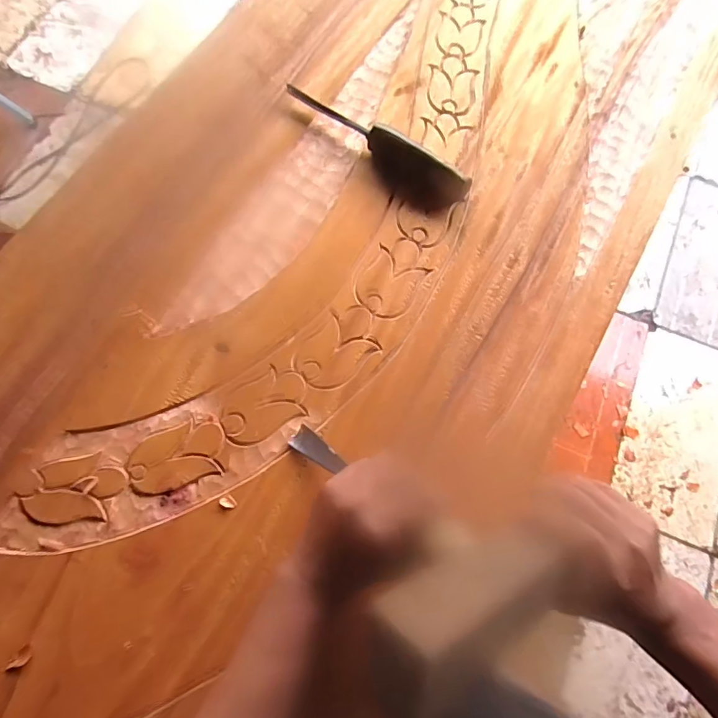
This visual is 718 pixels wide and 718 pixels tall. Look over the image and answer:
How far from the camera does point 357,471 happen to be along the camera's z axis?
38.6 cm

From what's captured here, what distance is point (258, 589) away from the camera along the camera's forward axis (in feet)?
1.348

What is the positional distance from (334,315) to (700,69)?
56.8cm

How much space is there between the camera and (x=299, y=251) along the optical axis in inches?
20.31

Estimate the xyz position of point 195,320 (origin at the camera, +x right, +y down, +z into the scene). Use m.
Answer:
(-0.170, -0.040, 0.491)

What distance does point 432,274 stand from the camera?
20.10 inches

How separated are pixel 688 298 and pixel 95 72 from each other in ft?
7.267

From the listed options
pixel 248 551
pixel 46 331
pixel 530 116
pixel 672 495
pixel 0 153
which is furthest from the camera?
pixel 0 153

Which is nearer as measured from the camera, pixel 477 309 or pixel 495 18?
pixel 477 309

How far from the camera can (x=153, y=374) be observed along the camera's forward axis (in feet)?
1.529

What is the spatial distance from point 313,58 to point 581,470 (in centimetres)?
123.4

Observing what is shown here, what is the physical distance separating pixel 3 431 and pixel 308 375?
29.0 centimetres

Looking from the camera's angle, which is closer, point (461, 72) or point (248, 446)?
point (248, 446)

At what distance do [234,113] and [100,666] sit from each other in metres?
0.576

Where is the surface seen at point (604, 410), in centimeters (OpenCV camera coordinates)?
(72.9, 15.4, 140.2)

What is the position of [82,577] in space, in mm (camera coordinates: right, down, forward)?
(-239, 189, 409)

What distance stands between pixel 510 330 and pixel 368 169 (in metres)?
0.246

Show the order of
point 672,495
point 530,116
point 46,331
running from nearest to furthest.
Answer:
1. point 46,331
2. point 530,116
3. point 672,495

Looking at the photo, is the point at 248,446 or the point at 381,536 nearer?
the point at 381,536

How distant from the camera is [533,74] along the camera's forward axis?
0.594m

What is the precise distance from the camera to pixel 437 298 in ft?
1.650

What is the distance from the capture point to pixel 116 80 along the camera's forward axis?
173.5 cm

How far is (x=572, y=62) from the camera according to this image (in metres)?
0.601
